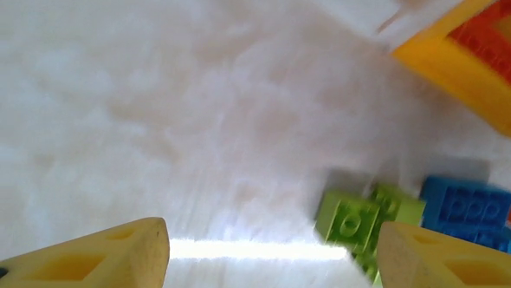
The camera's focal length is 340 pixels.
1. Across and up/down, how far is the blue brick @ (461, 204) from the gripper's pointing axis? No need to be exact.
137 millimeters right, then 97 millimeters down
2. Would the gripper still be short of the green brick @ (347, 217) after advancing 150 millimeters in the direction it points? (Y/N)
N
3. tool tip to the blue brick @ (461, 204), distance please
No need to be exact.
About 208 millimeters
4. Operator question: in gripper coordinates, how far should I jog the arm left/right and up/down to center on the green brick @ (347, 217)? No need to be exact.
49 millimeters right, then 89 millimeters down
